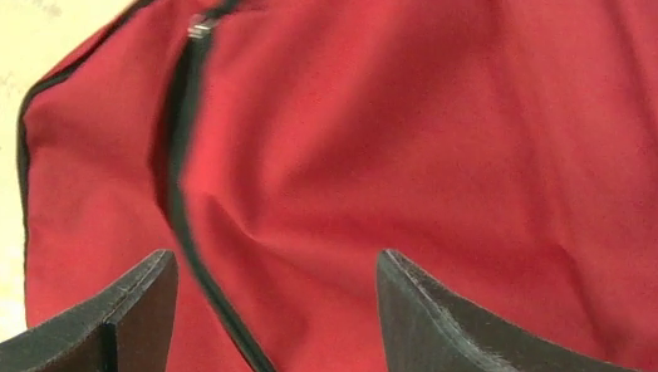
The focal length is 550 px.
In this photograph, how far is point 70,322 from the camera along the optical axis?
8.9 cm

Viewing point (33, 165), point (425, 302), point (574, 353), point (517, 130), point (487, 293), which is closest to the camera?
point (574, 353)

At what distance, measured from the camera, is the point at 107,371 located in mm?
84

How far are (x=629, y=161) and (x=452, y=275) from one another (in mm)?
87

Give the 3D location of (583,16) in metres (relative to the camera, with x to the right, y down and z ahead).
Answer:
(0.106, -0.070, 0.239)

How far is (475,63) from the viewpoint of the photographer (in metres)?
0.248

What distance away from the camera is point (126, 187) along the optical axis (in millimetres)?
361

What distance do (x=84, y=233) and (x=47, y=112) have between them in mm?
86

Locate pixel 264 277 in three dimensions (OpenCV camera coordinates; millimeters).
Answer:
(-29, 41, 240)

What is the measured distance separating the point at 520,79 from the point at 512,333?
17.9cm

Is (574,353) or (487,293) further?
(487,293)

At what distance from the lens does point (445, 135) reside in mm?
244

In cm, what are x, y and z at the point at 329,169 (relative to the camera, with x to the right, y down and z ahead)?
(0.0, -0.7, 23.6)

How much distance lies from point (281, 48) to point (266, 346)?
135 mm

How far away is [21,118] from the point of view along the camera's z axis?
0.366 meters

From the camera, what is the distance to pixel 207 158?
229 mm

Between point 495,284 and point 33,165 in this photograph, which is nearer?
point 495,284

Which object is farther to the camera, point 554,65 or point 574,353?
point 554,65

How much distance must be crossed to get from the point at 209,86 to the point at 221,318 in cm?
10.5

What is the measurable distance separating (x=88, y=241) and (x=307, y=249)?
21.2 centimetres

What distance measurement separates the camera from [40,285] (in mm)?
359

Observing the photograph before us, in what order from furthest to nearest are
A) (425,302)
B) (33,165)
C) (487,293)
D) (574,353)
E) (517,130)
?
(33,165), (517,130), (487,293), (425,302), (574,353)

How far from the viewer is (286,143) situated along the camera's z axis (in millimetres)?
234
